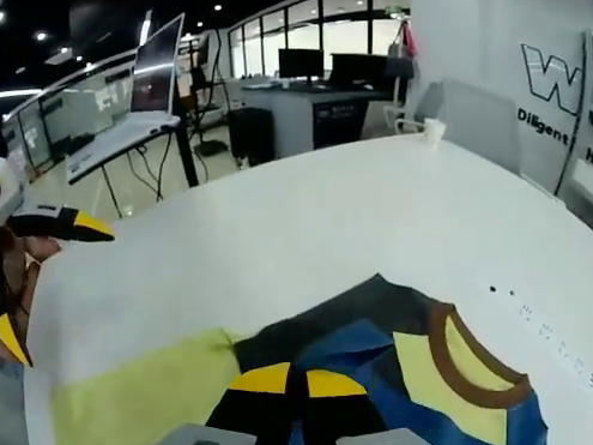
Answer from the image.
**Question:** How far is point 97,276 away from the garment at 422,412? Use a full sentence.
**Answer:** The straight-line distance between point 97,276 and the garment at 422,412 is 41.6 centimetres.

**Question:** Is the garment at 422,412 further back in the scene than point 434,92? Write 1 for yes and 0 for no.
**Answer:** 0

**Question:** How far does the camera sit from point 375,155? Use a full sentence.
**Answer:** In camera coordinates, point 375,155 has a depth of 58.4 centimetres.

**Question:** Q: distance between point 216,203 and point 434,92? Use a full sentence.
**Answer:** The straight-line distance between point 216,203 and point 434,92 is 225.9 centimetres.

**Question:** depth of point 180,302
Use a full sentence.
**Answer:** Point 180,302 sits 24.5 centimetres from the camera.

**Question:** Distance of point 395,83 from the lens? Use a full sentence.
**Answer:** Looking through the camera, point 395,83 is about 202.3 centimetres away.

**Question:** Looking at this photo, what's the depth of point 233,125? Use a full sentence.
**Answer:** Along the camera's viewing axis, point 233,125 is 245.9 centimetres out.

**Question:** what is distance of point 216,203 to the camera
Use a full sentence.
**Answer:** In this image, the depth of point 216,203 is roughly 41.6 centimetres.

